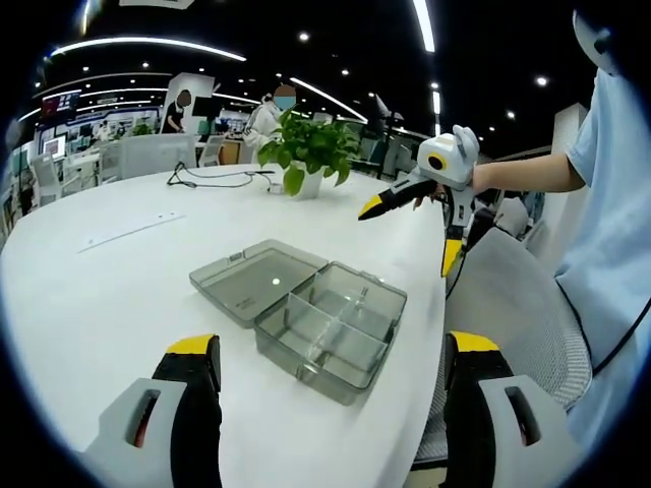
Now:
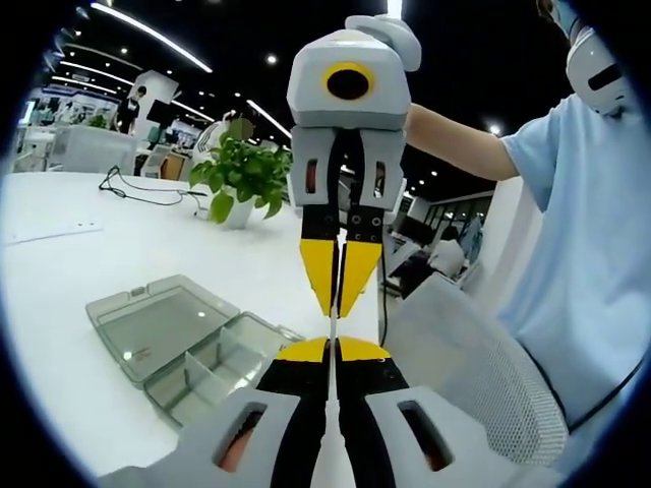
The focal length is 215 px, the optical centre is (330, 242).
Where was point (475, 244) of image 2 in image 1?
[538, 202]
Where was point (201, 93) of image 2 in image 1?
[241, 80]
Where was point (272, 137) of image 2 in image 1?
[323, 109]
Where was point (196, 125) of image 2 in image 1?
[244, 110]
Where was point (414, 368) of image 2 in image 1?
[476, 312]
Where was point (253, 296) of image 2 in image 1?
[335, 252]
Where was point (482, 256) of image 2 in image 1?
[545, 216]
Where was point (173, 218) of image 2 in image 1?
[248, 196]
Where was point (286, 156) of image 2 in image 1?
[346, 126]
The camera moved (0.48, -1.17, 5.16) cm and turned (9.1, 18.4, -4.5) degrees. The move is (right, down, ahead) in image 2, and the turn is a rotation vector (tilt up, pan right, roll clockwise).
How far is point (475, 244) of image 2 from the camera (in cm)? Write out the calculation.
Same point in image 1: (538, 202)
Lens distortion: too large to triangulate
Depth ≈ 222.4 cm
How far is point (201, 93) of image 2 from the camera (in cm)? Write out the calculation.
Same point in image 1: (241, 80)
Lens distortion: too large to triangulate
Depth ≈ 348.1 cm
